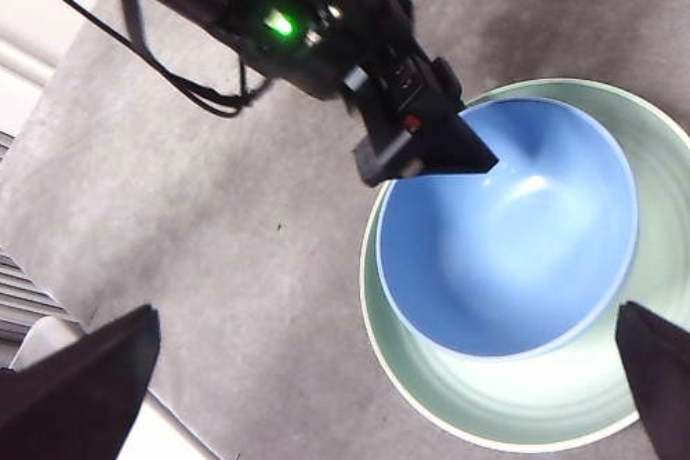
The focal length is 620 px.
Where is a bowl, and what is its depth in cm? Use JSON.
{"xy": [501, 261], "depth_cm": 34.9}
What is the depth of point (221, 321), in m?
0.459
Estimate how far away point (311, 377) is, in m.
0.398
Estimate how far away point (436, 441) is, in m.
0.339
